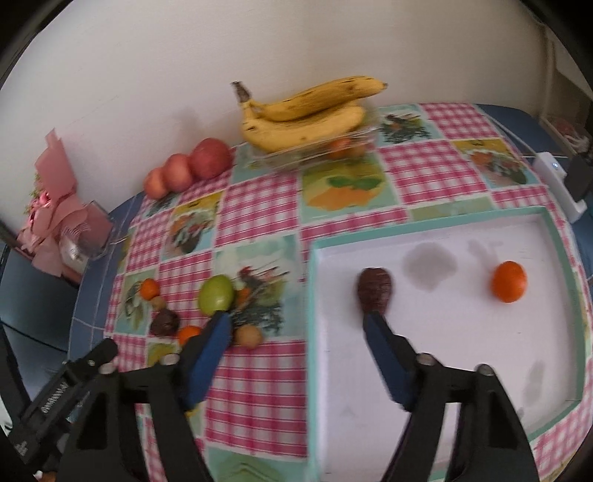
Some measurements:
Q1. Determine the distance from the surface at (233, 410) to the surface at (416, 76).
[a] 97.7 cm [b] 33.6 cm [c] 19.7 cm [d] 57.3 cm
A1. [d] 57.3 cm

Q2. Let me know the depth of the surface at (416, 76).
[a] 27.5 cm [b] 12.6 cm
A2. [a] 27.5 cm

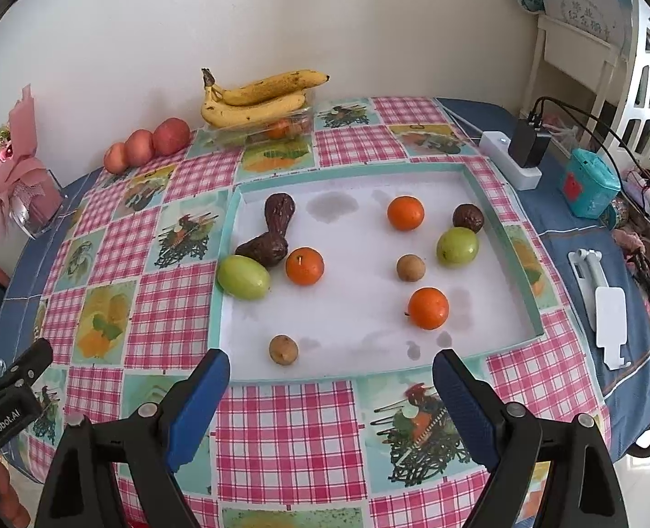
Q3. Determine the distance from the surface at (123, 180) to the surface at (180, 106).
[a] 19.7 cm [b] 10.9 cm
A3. [a] 19.7 cm

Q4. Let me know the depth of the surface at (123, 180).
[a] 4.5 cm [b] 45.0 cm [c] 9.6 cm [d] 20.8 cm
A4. [b] 45.0 cm

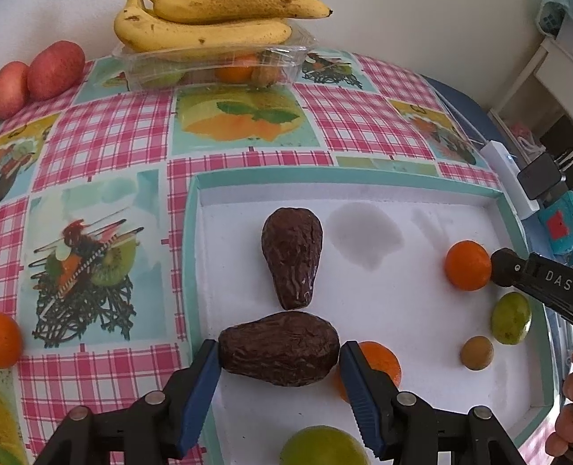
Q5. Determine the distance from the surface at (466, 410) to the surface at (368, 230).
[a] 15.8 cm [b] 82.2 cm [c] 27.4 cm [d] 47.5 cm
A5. [a] 15.8 cm

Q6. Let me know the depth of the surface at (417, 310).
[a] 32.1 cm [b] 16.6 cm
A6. [b] 16.6 cm

